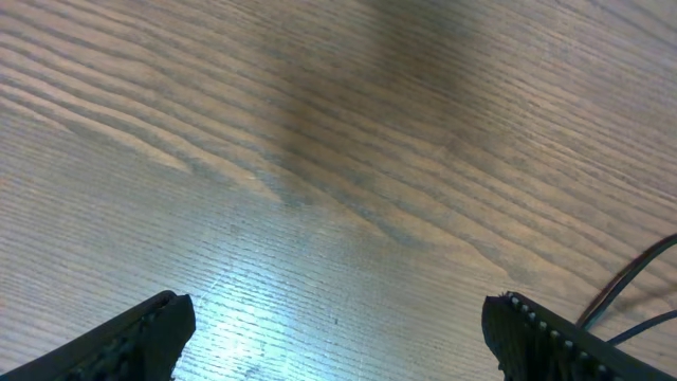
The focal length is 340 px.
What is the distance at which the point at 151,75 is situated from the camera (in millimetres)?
215

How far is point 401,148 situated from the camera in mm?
228

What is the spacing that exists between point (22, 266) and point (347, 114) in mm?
222

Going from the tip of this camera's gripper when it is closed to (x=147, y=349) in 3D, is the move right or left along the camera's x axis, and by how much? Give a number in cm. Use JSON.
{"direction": "left", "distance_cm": 4.3}

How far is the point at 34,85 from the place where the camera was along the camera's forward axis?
20.9 cm

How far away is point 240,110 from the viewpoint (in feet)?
0.72

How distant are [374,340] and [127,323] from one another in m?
0.18

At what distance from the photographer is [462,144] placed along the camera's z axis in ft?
0.76

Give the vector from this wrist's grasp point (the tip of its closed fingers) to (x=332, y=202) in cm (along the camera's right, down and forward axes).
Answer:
(-0.4, -2.6, 12.9)

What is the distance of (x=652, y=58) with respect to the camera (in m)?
0.24

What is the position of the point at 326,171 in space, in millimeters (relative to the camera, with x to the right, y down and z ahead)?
(-10, -12, 224)

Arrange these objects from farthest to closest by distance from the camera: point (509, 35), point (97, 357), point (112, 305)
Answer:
point (509, 35)
point (112, 305)
point (97, 357)

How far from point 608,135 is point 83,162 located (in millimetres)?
352

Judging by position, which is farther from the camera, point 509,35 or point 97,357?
point 509,35

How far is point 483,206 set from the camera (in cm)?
23.3

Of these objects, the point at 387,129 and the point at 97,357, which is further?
the point at 387,129

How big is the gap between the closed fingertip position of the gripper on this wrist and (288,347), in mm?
148

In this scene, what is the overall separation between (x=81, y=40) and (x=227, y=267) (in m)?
0.17

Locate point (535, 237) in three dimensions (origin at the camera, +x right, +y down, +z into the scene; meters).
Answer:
(0.135, 0.032, 0.236)

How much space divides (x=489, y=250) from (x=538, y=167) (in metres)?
0.07

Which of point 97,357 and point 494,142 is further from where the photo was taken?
point 494,142

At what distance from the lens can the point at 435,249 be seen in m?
0.23

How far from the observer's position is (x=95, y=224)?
8.36 inches

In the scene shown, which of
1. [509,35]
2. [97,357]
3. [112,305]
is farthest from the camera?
[509,35]

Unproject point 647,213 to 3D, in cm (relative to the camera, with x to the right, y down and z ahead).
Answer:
(22.0, 1.6, 24.3)

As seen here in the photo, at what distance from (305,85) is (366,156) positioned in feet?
0.20

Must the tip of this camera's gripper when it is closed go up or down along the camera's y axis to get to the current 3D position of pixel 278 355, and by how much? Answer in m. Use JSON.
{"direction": "down", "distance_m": 0.073}
